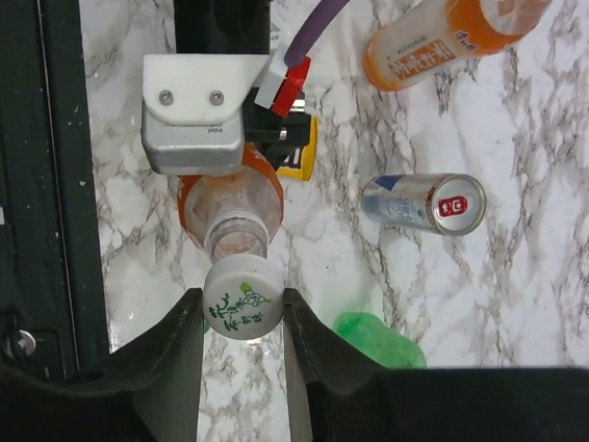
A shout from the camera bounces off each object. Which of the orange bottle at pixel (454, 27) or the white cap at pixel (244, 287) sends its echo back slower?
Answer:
the orange bottle
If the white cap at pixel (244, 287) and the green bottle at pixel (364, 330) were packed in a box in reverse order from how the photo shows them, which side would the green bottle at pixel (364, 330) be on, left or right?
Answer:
left
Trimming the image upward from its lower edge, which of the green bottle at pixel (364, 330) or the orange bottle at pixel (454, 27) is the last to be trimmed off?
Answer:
the orange bottle
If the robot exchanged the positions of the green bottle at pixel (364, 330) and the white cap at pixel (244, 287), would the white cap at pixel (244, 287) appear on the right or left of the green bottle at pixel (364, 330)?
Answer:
right
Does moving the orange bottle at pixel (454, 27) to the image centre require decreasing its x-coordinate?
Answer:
yes
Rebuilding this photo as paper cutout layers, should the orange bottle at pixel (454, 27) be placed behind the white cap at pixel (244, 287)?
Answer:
yes
